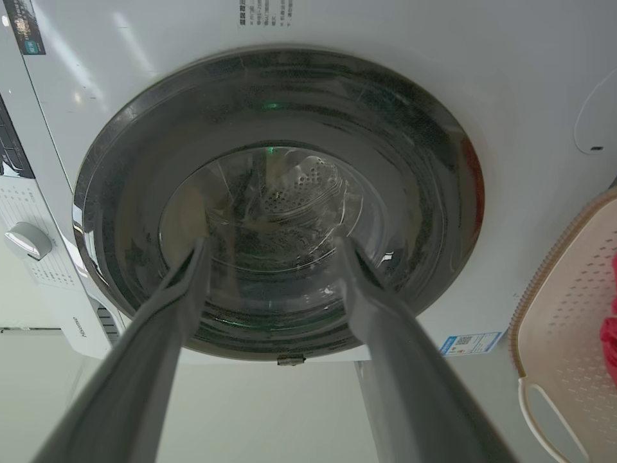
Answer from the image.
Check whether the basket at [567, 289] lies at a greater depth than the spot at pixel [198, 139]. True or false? true
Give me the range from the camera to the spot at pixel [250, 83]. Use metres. 0.265 m
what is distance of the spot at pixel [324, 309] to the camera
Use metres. 0.527 m
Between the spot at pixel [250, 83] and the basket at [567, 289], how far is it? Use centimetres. 47.1 cm
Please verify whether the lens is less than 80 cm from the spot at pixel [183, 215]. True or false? true
